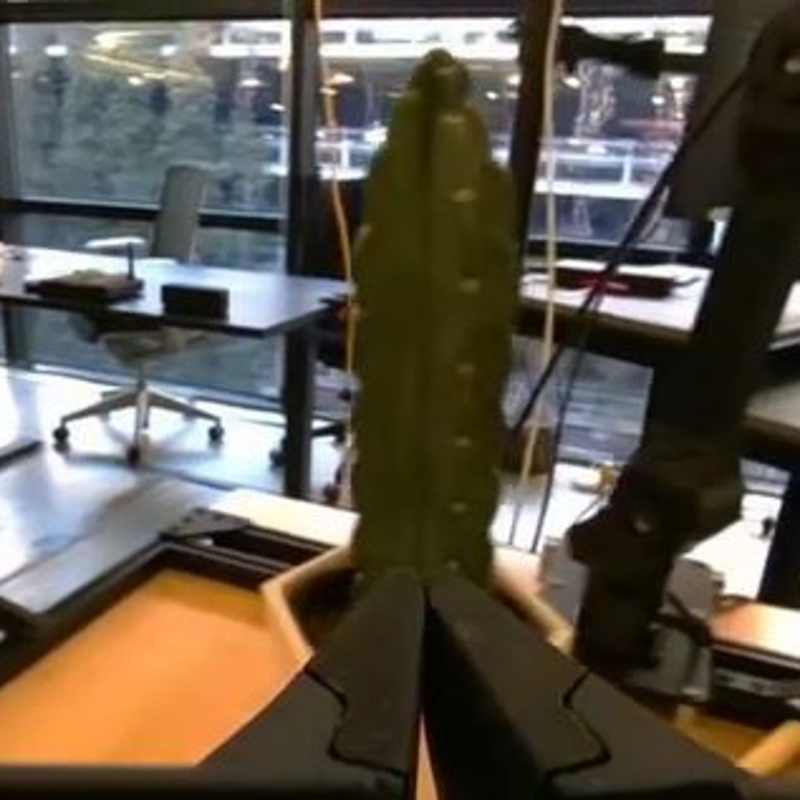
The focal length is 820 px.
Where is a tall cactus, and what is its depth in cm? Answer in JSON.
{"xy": [435, 256], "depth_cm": 30.5}
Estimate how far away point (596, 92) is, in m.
2.906
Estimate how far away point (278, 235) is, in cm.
339.0
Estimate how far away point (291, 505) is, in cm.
82.2
